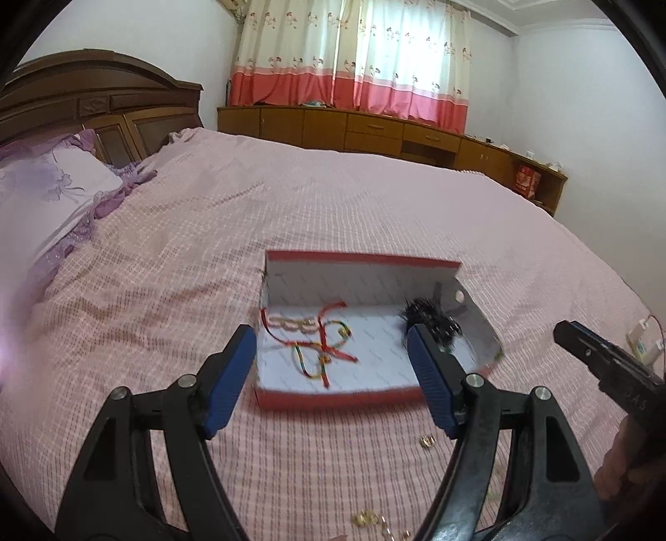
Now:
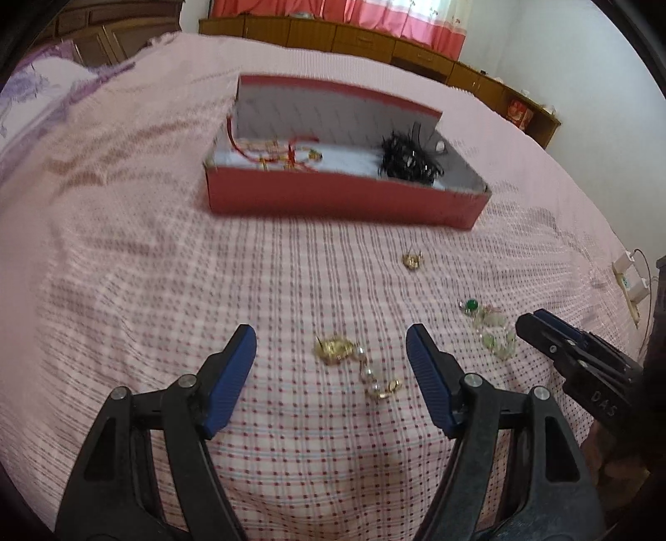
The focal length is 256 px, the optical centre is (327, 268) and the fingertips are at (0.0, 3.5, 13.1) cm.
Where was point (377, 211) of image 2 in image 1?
[400, 404]
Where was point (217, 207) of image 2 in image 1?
[266, 411]
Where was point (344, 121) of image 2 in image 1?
[369, 285]
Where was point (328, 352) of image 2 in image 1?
[361, 522]
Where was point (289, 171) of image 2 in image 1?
[327, 388]
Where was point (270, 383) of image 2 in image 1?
out of view
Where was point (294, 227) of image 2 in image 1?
[332, 426]
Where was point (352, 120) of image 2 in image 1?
[376, 283]
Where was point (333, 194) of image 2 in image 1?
[364, 403]
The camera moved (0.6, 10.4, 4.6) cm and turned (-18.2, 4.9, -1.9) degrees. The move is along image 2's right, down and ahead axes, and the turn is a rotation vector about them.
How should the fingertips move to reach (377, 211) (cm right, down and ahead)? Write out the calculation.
Match in image 1: (400, 404)
Lens distortion: too large to triangulate
Depth ≈ 20.1 cm
Right of the camera ≈ 4.1 cm
Down from the camera ≈ -4.6 cm
Offset = (right, down, depth) - fingertips = (4.1, -4.6, 20.1) - (0.0, 3.5, 13.1) = (4.1, -8.1, 7.0) cm
If I closed now, would that point be between the fingertips? no
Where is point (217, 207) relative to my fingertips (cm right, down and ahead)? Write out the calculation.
Match in image 1: (266, 411)
Lens distortion: too large to triangulate
Depth ≈ 17.5 cm
Right of the camera ≈ -8.2 cm
Down from the camera ≈ -4.5 cm
Offset = (right, down, depth) - fingertips = (-8.2, -4.5, 17.5) - (0.0, 3.5, 13.1) = (-8.2, -8.0, 4.4) cm
If I closed now, would that point be between the fingertips? no
